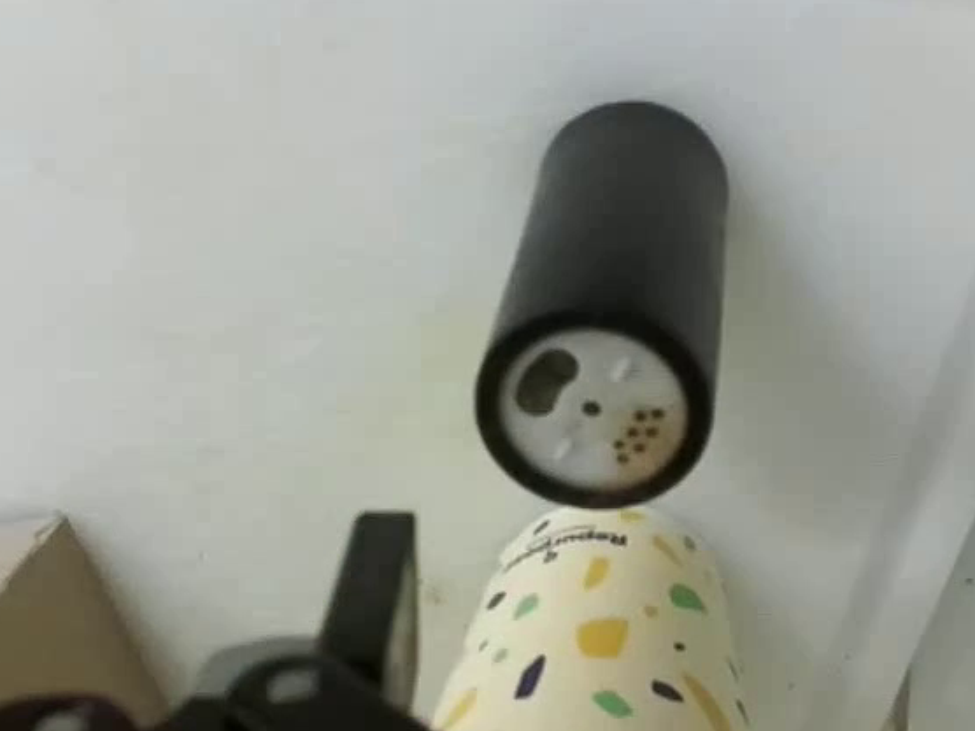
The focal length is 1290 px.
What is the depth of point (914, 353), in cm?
29.0
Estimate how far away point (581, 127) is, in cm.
26.5
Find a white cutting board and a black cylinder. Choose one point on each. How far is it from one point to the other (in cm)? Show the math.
White cutting board: pixel (213, 49), depth ≈ 27.5 cm
Black cylinder: pixel (595, 386), depth ≈ 20.0 cm
Gap across the image ≈ 10.7 cm
Depth gap = 27.5 - 20.0 = 7.5 cm
Distance = √(gap across the image² + depth gap²) = √(10.7² + 7.5²) = 13.1 cm
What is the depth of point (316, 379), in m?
0.32
